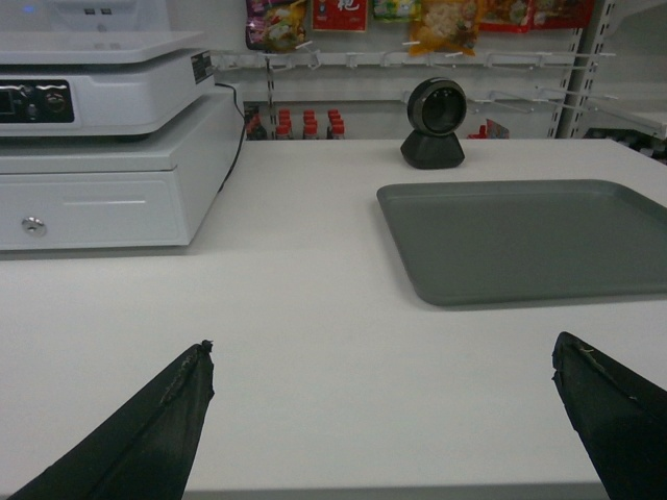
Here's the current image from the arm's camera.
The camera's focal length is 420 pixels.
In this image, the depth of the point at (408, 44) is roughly 121.3 cm.
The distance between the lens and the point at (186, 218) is 44.4 cm.
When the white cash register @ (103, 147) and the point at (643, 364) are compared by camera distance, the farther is the white cash register @ (103, 147).
